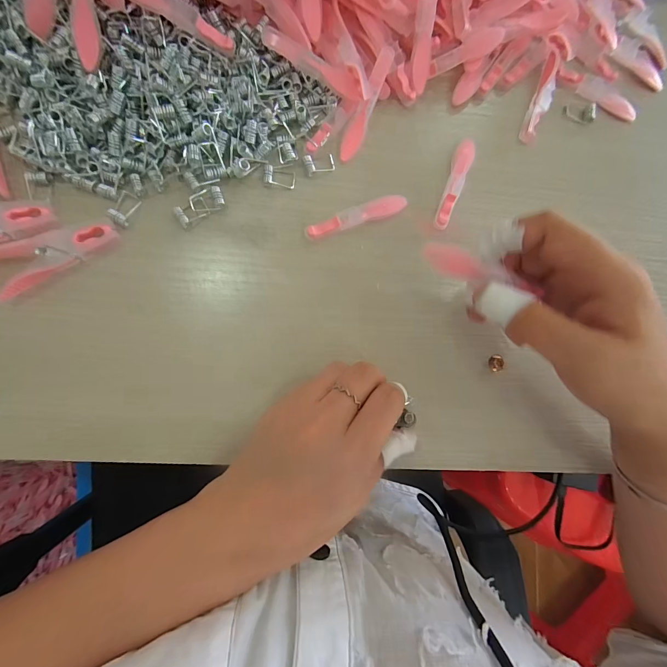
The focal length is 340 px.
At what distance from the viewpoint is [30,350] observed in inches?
8.63

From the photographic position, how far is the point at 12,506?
802 mm

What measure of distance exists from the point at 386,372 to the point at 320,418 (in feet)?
0.276

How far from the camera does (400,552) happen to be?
9.04 inches

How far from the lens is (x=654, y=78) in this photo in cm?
28.9

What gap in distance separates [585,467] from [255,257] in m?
0.279

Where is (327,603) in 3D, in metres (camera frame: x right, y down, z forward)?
(-0.003, 0.144, 0.183)

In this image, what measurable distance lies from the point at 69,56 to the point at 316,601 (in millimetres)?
362

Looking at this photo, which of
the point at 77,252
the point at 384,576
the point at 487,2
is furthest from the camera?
the point at 487,2

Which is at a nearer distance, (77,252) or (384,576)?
(384,576)

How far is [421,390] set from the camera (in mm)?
244

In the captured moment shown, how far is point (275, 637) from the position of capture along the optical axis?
0.166 metres

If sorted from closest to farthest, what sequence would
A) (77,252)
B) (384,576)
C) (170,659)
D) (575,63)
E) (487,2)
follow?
(170,659), (384,576), (77,252), (487,2), (575,63)

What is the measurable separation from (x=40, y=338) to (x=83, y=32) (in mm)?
192

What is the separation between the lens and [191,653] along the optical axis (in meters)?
0.153

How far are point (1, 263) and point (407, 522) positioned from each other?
1.247ft

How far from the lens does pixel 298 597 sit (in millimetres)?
183

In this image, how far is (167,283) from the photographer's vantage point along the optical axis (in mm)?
236

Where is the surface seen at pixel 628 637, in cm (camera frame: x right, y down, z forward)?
(21.3, 21.9, 24.7)

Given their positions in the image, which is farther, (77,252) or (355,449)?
(77,252)

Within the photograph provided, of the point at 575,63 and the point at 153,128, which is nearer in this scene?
the point at 153,128

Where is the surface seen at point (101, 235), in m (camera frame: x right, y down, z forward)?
(-0.153, -0.065, 0.226)

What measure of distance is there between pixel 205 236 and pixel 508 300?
19.6cm
